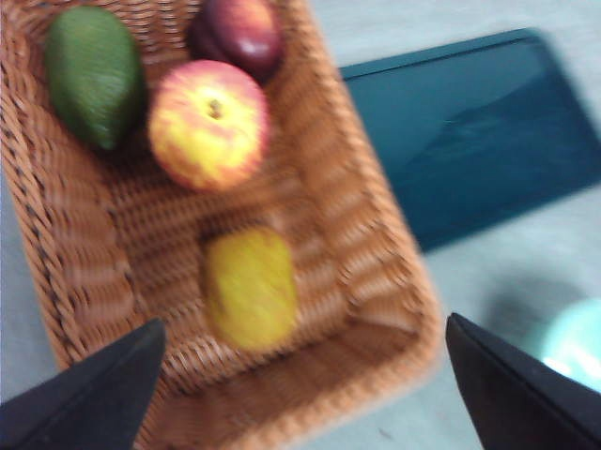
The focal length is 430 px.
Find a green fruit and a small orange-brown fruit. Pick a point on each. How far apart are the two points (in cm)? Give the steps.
Green fruit: pixel (93, 76), depth ≈ 23.9 cm
Small orange-brown fruit: pixel (250, 286), depth ≈ 23.2 cm
Difference in the image plane ≈ 14.6 cm
Depth difference = 23.9 - 23.2 = 0.7 cm
Straight-line distance = sqrt(difference in the image plane^2 + depth difference^2) = sqrt(14.6^2 + 0.7^2) = 14.6 cm
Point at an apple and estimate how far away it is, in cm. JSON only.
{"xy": [209, 124], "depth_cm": 23.0}
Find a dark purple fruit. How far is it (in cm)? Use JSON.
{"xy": [240, 34], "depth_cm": 25.8}
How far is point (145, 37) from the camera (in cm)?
29.5
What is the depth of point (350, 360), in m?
0.248
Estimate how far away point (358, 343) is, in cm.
26.2
